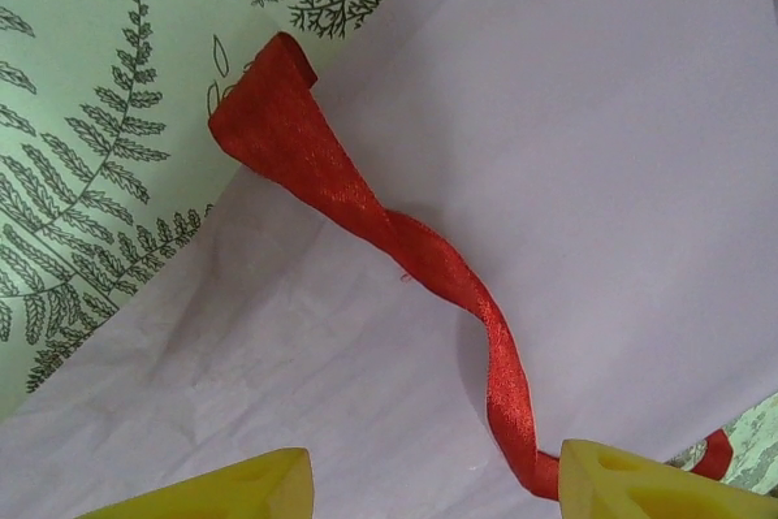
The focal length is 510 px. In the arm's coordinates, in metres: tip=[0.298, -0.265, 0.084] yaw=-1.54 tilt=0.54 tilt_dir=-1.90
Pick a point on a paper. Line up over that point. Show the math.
Paper: pixel (608, 148)
Spot straight below the gripper: (327, 309)
Error right in the picture ≈ 0.088 m
Error up in the picture ≈ 0.025 m
Picture right, in the arm's axes = (cos(yaw), sin(yaw)) = (cos(-1.54), sin(-1.54)) = (0.031, -1.000)
Picture up, in the arm's axes = (-sin(yaw), cos(yaw)) = (1.000, 0.031)
Move = error right × picture right + error up × picture up = 0.088 × (0.031, -1.000) + 0.025 × (1.000, 0.031) = (0.028, -0.087) m
Target = tip + move = (0.298, -0.265) + (0.028, -0.087) = (0.326, -0.352) m
Distance to move = √(0.028² + (-0.087)²) = 0.091 m
Lined up to begin with (within 0.02 m)? 0.091 ≥ 0.02, so no
